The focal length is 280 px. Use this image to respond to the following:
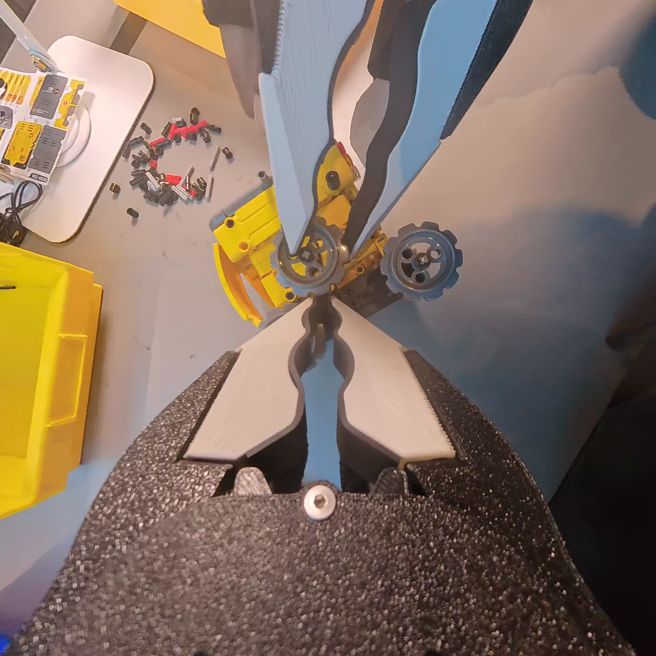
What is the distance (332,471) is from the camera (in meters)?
0.24

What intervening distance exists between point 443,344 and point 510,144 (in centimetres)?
18.1

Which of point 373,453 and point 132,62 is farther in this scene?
point 132,62

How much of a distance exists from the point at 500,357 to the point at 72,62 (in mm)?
569

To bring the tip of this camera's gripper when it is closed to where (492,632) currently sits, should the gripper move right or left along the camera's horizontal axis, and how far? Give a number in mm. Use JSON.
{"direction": "right", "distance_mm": 23}

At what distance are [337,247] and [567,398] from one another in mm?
217

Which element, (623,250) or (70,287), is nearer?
(623,250)

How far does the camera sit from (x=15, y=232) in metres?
0.32

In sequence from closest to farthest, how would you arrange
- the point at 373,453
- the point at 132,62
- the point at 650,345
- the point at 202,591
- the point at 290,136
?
the point at 202,591 < the point at 373,453 < the point at 290,136 < the point at 650,345 < the point at 132,62

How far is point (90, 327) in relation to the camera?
27.8 centimetres

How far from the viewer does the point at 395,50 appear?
3.94 inches

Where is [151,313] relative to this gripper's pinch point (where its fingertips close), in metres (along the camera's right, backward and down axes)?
(-0.182, -0.130, 0.000)

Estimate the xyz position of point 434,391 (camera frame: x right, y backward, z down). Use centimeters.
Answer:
(3.2, -8.2, 1.9)

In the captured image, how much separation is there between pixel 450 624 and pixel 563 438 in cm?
23.9

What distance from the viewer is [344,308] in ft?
0.40

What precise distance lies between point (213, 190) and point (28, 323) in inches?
10.00

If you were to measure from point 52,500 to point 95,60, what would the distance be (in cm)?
49.1

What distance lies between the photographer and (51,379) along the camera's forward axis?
0.23 meters

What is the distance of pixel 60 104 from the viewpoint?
1.026 ft

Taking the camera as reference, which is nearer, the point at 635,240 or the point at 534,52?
the point at 635,240

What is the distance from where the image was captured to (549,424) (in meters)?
0.21

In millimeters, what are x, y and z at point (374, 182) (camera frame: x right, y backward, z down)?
(21, -122, -64)

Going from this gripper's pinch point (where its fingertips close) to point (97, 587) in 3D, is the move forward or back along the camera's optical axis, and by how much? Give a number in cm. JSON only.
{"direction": "back", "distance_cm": 11.0}

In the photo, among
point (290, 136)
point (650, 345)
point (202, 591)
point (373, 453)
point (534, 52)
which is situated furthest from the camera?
point (534, 52)

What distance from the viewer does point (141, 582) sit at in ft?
0.14

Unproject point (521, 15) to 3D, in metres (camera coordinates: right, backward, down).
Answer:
(0.066, -0.094, -0.107)

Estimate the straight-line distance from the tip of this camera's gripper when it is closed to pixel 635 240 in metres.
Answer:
0.25
